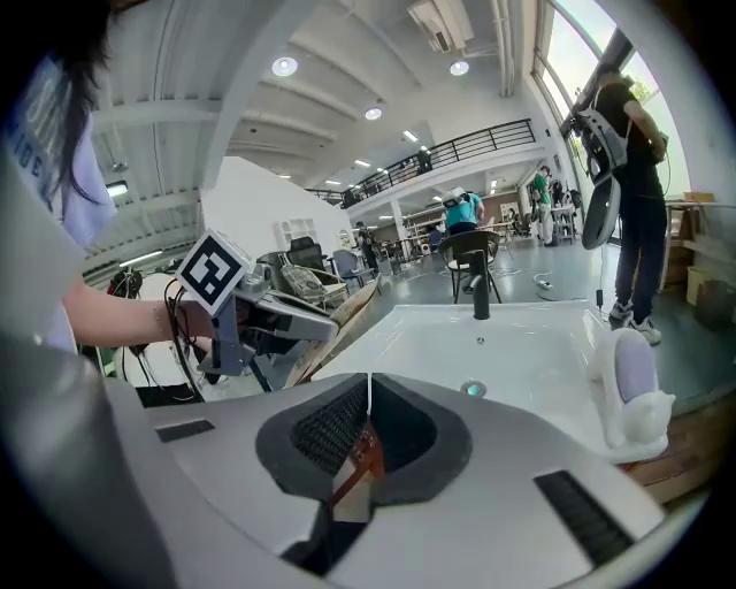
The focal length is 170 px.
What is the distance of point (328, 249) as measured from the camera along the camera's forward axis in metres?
4.83

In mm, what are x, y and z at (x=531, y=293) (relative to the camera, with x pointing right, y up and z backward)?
(1548, -52, -1307)

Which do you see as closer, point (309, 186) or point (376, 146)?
point (376, 146)

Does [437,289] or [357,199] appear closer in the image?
[437,289]

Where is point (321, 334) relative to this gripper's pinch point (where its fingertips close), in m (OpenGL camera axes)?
(-0.050, -0.001, -0.093)

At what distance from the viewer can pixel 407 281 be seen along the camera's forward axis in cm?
314.2

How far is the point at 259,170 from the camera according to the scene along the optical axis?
10.758ft

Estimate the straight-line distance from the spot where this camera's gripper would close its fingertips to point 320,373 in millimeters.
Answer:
316

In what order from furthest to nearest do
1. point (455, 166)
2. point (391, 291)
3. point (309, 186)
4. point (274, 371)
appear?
point (309, 186)
point (455, 166)
point (391, 291)
point (274, 371)

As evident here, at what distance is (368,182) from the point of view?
252.38 inches

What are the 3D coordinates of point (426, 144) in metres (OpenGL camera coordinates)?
(2.132, 5.454, -5.304)

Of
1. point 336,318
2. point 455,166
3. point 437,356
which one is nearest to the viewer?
point 336,318

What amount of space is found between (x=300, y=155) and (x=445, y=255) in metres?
7.51

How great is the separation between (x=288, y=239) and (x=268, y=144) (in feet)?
16.22

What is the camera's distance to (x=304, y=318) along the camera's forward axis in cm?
18.7

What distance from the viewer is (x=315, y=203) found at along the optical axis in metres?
4.71

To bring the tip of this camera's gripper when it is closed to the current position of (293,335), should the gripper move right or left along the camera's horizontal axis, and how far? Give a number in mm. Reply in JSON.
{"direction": "left", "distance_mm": 79}

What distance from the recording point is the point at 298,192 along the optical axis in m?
4.23

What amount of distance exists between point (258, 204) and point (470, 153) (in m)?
6.22

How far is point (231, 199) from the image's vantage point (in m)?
2.69

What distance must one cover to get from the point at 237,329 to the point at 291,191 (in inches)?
199.20

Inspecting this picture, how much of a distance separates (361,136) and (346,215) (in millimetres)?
3177

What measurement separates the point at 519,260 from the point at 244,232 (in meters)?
5.03

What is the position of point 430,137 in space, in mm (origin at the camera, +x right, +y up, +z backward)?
(2255, 5588, -5042)

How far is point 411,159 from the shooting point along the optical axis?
221.00 inches

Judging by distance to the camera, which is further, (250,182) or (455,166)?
(455,166)

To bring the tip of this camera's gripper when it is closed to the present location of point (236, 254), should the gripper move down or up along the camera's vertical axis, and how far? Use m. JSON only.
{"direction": "up", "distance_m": 0.086}
